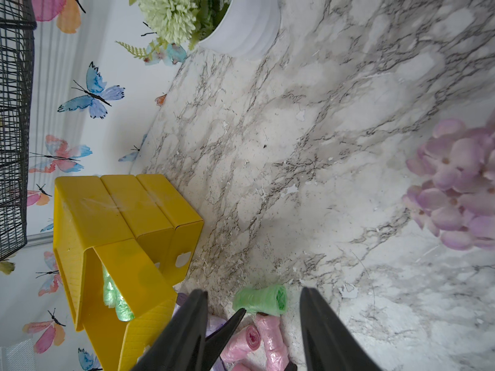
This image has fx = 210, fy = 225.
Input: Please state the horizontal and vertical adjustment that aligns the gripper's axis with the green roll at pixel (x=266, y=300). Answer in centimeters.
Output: right 2.8 centimeters; down 21.9 centimeters
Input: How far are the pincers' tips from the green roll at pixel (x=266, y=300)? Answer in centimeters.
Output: about 27.2 centimeters
